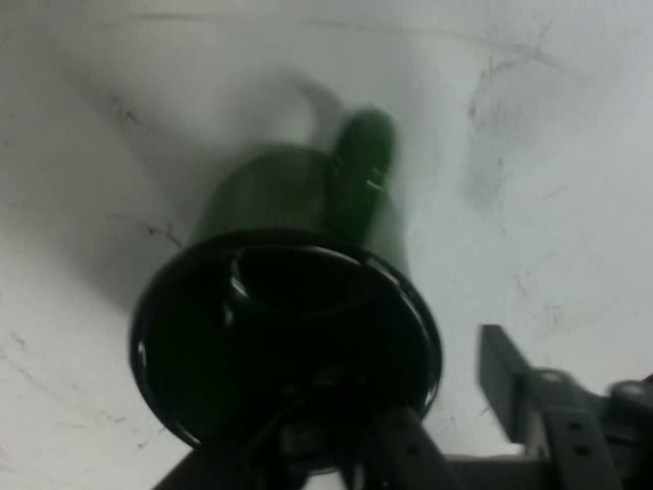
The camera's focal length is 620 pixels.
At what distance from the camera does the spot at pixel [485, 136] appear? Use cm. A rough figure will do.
22

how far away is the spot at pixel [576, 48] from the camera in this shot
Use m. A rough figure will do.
0.21

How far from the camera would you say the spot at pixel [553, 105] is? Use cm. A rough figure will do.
22

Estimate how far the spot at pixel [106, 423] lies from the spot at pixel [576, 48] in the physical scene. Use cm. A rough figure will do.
26

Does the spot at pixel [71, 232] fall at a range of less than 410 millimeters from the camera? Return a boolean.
true

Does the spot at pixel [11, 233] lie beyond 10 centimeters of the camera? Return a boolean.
true

